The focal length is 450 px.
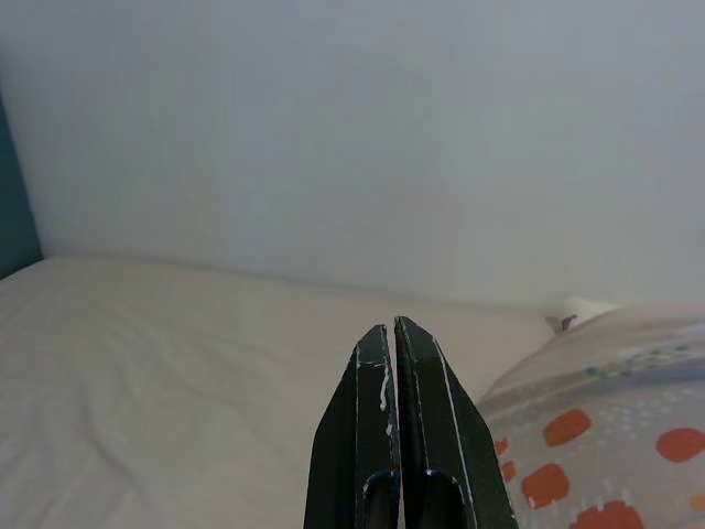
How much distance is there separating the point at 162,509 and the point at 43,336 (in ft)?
1.383

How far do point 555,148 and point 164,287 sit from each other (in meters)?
0.812

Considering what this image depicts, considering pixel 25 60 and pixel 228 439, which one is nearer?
pixel 228 439

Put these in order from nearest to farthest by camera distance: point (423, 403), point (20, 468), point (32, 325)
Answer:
1. point (423, 403)
2. point (20, 468)
3. point (32, 325)

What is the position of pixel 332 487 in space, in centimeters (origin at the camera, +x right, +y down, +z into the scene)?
(-0.4, 3.4, 6.7)

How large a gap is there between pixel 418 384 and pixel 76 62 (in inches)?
39.06

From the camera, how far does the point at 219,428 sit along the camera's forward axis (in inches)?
24.94

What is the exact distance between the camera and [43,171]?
903 mm

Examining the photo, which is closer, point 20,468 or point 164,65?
point 20,468

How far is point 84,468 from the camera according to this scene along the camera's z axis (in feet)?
1.805

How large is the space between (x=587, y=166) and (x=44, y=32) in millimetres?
1042

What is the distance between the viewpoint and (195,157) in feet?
2.898

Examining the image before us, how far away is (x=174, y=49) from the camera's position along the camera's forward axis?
813 millimetres

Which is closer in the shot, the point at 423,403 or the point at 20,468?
the point at 423,403

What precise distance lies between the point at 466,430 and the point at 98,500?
0.597 meters

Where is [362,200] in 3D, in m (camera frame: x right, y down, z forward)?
(0.015, -0.128, 0.917)

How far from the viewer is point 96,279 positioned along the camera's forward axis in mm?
890

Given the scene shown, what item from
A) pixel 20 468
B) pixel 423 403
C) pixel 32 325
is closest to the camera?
pixel 423 403

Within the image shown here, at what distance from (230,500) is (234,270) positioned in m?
0.541

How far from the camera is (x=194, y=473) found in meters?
0.567

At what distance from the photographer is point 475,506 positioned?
6.2 centimetres

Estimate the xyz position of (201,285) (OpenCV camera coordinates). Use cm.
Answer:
(-31.6, 4.7, 92.2)

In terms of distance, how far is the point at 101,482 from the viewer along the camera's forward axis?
53.9cm
